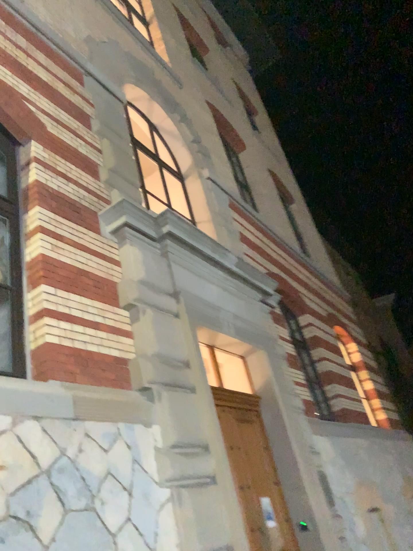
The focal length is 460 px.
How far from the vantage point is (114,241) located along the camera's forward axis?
4.54m

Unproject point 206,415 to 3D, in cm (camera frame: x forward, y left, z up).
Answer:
(413, -1, -132)

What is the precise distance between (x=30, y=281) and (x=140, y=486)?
180 cm

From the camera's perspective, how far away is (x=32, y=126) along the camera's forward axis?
4.47m

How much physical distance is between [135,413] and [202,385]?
97 centimetres

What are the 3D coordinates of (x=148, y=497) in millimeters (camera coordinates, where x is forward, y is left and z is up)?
(3197, 399, -1591)

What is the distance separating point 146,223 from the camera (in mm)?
4828

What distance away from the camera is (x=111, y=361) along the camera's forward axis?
374 centimetres

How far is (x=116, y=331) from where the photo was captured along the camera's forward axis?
13.0 ft

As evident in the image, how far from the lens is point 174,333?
4.38 m

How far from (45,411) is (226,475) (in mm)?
1766

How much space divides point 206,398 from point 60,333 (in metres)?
1.55

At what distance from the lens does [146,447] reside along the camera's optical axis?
3.41m

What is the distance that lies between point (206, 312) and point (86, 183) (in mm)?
1843

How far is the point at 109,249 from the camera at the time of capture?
4.45 m

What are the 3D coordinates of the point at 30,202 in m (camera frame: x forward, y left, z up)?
(4.14, 1.59, 0.61)

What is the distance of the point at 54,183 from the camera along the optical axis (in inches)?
171

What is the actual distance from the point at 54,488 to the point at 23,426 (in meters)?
0.40
